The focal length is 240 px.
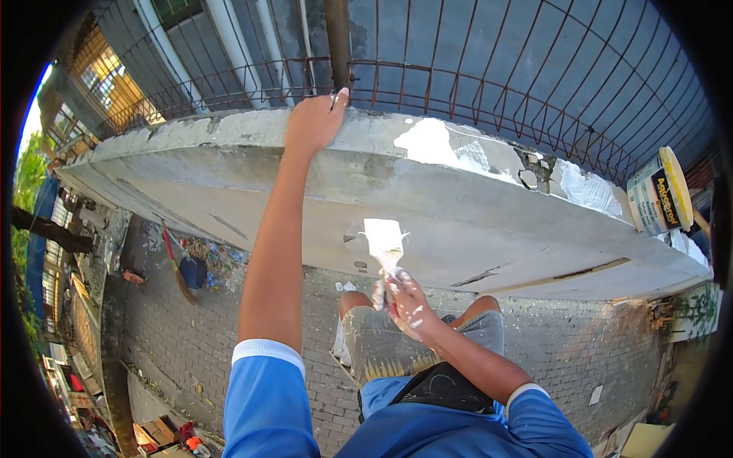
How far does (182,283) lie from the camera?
184.7cm

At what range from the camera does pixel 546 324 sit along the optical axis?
1.766 meters

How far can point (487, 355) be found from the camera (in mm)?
331

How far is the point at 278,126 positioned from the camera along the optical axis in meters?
0.374

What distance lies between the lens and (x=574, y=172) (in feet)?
1.090

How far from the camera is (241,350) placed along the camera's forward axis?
0.635ft

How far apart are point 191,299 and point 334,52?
2629 millimetres

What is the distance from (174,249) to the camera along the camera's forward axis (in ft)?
6.721

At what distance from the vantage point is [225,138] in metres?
0.370

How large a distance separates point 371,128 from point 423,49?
81.5cm

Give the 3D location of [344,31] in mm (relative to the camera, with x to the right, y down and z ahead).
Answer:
(-70, -530, 462)

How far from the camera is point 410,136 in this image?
1.183 ft

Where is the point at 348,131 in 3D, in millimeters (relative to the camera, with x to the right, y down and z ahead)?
(-38, -165, 370)

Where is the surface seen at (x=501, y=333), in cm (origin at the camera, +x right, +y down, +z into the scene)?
(38.4, 30.5, 56.7)

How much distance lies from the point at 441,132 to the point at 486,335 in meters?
0.534
